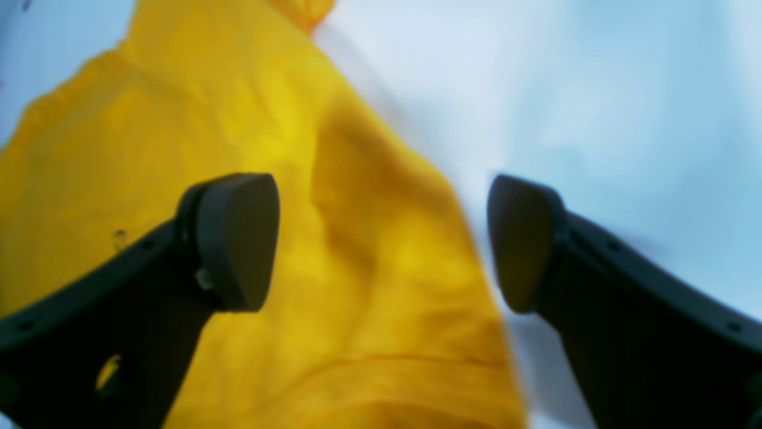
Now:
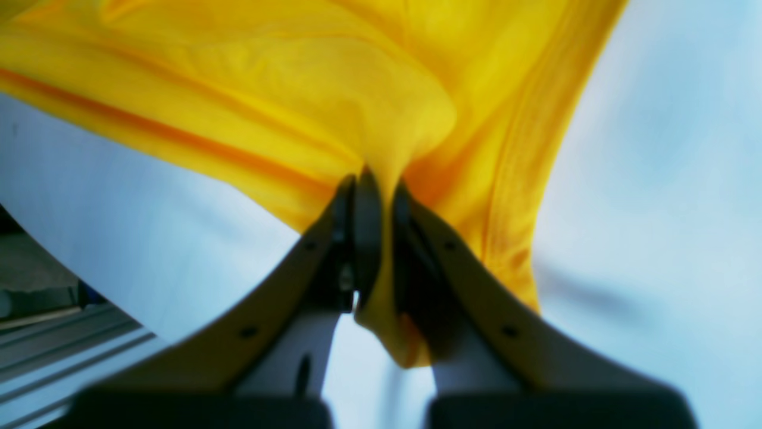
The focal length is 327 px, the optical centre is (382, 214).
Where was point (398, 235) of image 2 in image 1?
moved
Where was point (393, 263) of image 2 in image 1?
moved
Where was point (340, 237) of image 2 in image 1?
on the gripper
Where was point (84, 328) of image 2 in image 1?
out of view
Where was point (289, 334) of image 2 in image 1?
on the gripper
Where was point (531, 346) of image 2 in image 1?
on the gripper
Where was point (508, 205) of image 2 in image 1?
out of view
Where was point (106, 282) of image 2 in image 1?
out of view
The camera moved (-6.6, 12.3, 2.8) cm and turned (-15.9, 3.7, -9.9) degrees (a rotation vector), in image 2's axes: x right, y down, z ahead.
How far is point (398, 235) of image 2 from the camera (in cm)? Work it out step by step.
Same point in image 1: it moved, so can't triangulate
Depth ≈ 9.6 cm
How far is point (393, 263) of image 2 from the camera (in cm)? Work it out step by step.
Same point in image 1: it moved, so can't triangulate
Depth ≈ 9.9 cm
